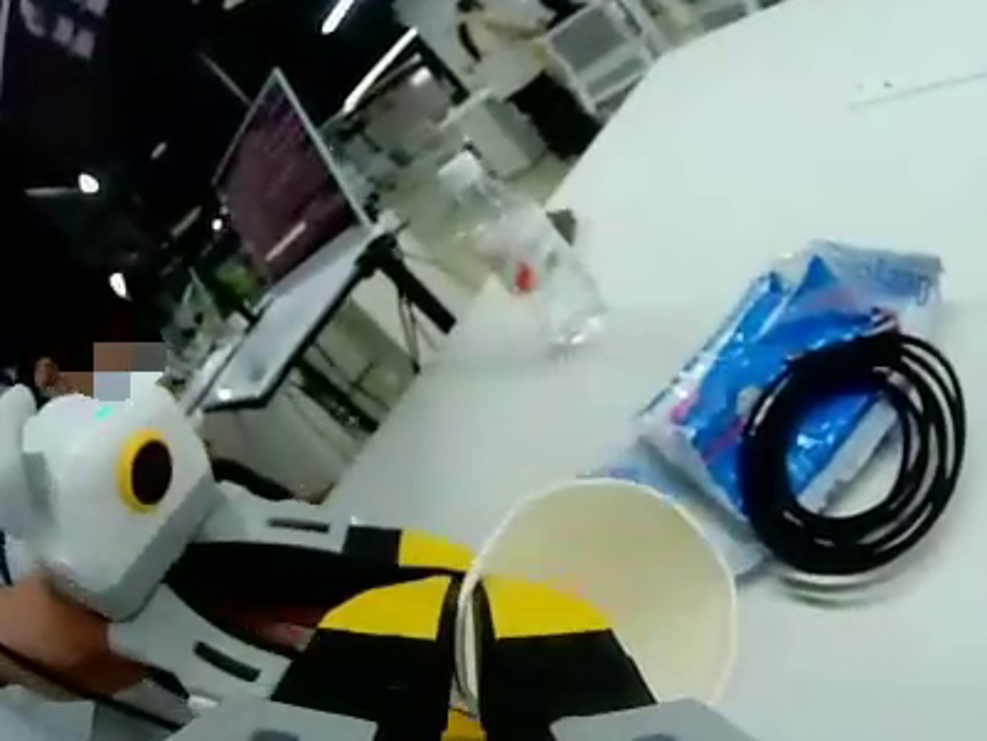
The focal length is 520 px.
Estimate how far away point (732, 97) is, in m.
0.573
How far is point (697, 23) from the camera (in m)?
2.187
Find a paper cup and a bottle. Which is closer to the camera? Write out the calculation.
Paper cup: at (611, 542), depth ≈ 11.3 cm
Bottle: at (508, 227), depth ≈ 38.0 cm
Comparison: 11.3 < 38.0
Answer: paper cup
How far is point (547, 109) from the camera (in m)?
3.244
